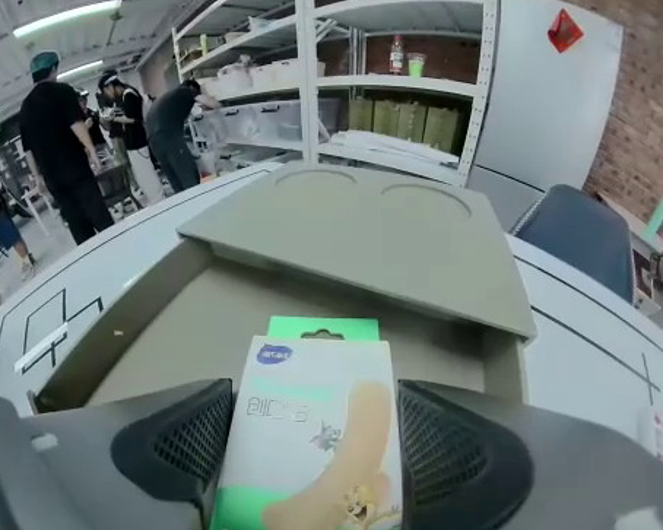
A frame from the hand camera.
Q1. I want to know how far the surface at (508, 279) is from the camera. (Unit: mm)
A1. 118 millimetres

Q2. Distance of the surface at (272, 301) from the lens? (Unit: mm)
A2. 146 millimetres

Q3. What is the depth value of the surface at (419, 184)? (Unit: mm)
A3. 214 millimetres

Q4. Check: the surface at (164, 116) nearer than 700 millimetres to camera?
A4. no

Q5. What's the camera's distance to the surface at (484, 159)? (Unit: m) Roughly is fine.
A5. 0.92 metres

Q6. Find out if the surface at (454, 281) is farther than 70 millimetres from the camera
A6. yes

